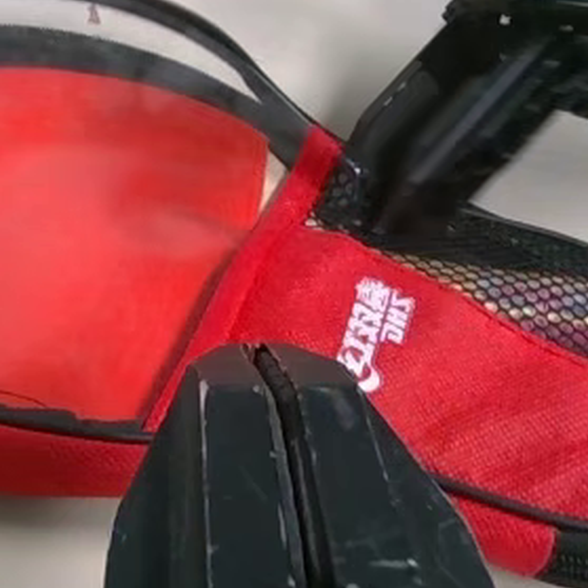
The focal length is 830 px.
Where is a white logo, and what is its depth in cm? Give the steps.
Position in the image: (380, 317)
Endpoints: (347, 327), (399, 345)
Span in the image = sqrt((399 - 347)**2 + (345 - 327)**2) = 55 px
Actual span ~ 1.3 cm
Depth = focal length * actual span / span in the image = 830 * 1.3 / 55 = 19.6 cm
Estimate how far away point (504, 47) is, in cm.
21.5
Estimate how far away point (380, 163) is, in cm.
23.5
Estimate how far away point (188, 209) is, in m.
0.23
